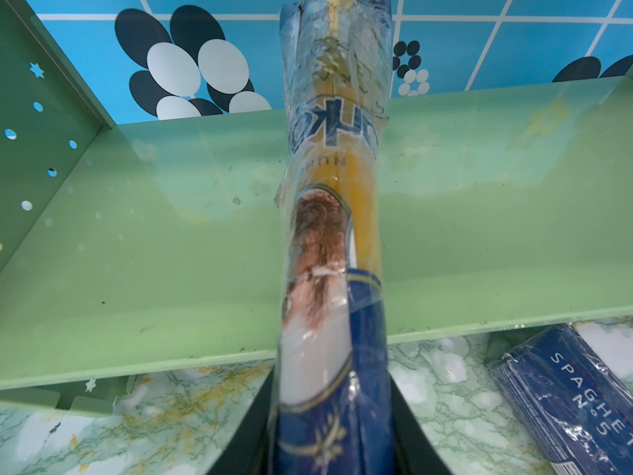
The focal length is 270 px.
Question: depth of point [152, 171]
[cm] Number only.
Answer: 20.4

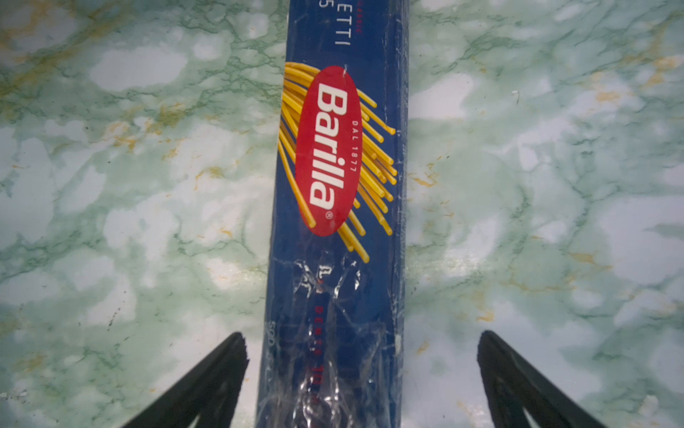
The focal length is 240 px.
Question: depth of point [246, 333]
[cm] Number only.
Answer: 14.6

